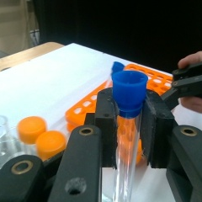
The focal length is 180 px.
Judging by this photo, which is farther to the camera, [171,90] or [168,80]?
[168,80]

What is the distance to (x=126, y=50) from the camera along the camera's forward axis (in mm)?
1198

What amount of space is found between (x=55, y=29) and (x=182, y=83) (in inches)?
55.74

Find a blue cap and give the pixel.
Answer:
(127,90)

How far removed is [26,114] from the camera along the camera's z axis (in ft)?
1.083

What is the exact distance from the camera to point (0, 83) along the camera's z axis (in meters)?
0.405

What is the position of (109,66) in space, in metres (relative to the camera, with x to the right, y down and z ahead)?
(0.026, -0.100, 0.523)

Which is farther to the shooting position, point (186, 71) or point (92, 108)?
point (92, 108)

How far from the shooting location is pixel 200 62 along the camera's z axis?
0.218 metres

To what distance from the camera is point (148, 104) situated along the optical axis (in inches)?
3.36

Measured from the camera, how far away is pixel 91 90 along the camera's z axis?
16.29 inches

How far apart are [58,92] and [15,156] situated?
9.01 inches

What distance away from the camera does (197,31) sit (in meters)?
0.918

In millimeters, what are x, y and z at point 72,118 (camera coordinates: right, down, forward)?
(-40, 25, 266)

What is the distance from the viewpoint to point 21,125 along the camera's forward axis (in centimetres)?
13.7

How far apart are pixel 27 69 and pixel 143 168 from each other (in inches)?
14.44

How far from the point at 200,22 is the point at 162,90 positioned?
75.9cm

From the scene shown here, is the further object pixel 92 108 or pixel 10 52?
pixel 10 52
